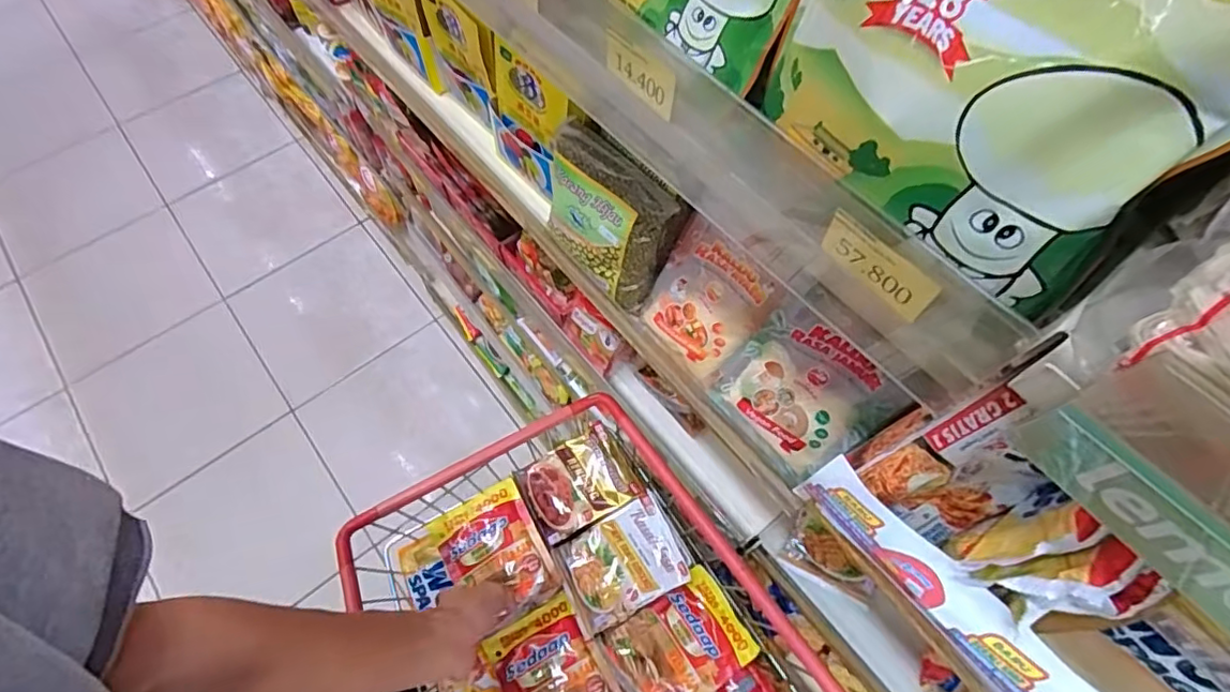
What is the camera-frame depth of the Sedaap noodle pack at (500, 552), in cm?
67.7
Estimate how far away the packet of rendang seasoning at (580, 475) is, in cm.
69.7
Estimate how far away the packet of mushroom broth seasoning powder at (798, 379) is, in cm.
44.0
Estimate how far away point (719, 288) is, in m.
0.469
